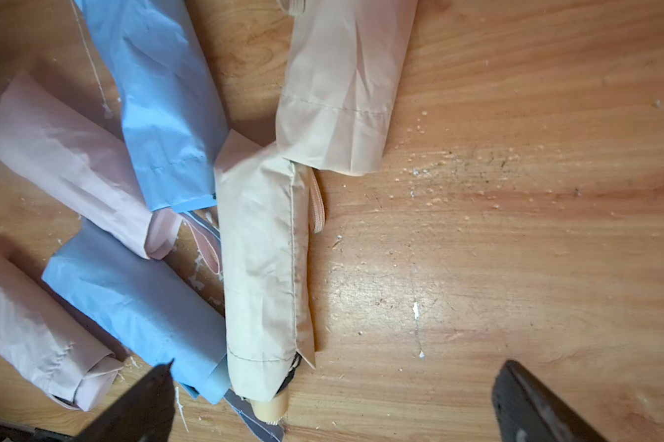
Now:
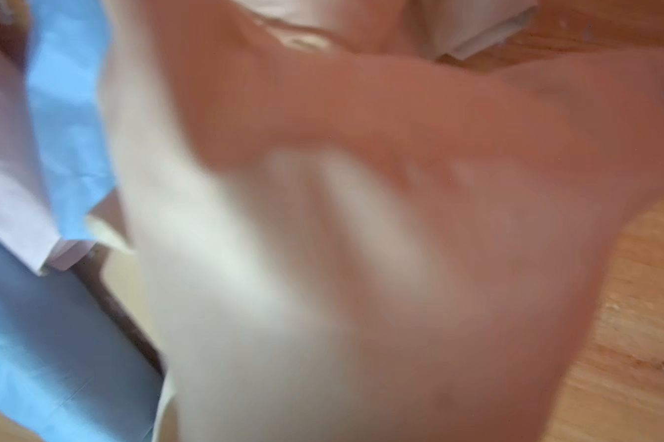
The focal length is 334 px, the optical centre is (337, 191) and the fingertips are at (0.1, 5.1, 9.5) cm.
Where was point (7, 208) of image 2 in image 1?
[122, 211]
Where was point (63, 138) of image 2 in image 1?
[142, 150]
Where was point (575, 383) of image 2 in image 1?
[518, 231]
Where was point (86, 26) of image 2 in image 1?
[144, 84]
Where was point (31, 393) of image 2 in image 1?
[150, 331]
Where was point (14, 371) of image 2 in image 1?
[139, 318]
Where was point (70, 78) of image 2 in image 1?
[142, 116]
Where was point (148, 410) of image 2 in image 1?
[223, 340]
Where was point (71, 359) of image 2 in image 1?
[170, 308]
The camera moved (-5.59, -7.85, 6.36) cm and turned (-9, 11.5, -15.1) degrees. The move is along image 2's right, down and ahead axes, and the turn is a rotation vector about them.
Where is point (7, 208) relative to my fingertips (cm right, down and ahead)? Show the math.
Same point in image 1: (122, 211)
Lens distortion: small
Corrected for the turn = (122, 211) rotated by (9, -11.5, 15.1) degrees = (17, 80)
Disparity in y = 80 - 208 = -128 px
Pixels from centre = 80 - 191 = -111 px
Depth = (focal length * move down - pixels from centre * move ahead) / disparity = (334 * (-7.85) - (-111) * 6.36) / (-128) = (-2621.9 - (-705.96)) / (-128) = -1915.94 / (-128) = 15.0 cm
Right of the camera = (x - centre x) * depth / focal length = (7 - 337) * 15.0 / 334 = -14.8 cm
Down from the camera = (y - centre y) * depth / focal length = (208 - 191) * 15.0 / 334 = 0.8 cm
Offset = (right, down, depth) - fingertips = (-14.8, 0.8, 15.0) - (0.1, 5.1, 9.5) = (-14.9, -4.3, 5.5) cm
If I closed now, would that point be between the fingertips? no
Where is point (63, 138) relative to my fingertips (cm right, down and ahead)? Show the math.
Same point in image 1: (142, 150)
Lens distortion: small
Corrected for the turn = (142, 150) rotated by (9, -11.5, 15.1) degrees = (56, 14)
Disparity in y = 14 - 138 = -124 px
Pixels from centre = 14 - 191 = -177 px
Depth = (focal length * move down - pixels from centre * move ahead) / disparity = (334 * (-7.85) - (-177) * 6.36) / (-124) = (-2621.9 - (-1125.72)) / (-124) = -1496.18 / (-124) = 12.1 cm
Right of the camera: about -10.0 cm
Down from the camera: about -1.7 cm
Offset = (right, down, depth) - fingertips = (-10.0, -1.7, 12.1) - (0.1, 5.1, 9.5) = (-10.1, -6.8, 2.6) cm
If I closed now, would that point be between the fingertips? no
